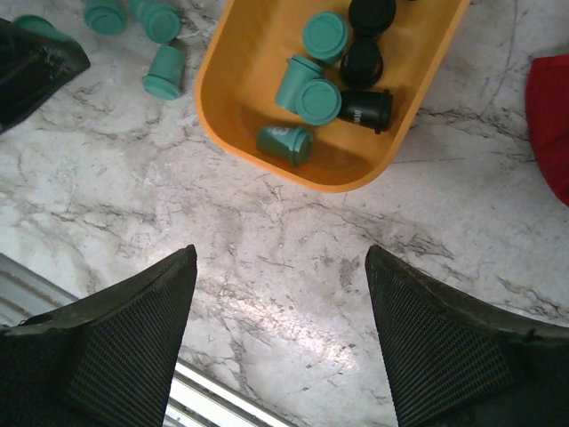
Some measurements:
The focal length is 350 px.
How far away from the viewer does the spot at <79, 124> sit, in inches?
roughly 14.4 in
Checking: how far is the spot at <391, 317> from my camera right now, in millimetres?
roughly 115 mm
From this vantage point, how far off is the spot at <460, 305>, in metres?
roughly 0.085 m
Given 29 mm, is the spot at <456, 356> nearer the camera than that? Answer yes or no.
no
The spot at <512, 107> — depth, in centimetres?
roughly 29.2 cm
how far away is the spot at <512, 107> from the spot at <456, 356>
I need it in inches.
roughly 11.6 in
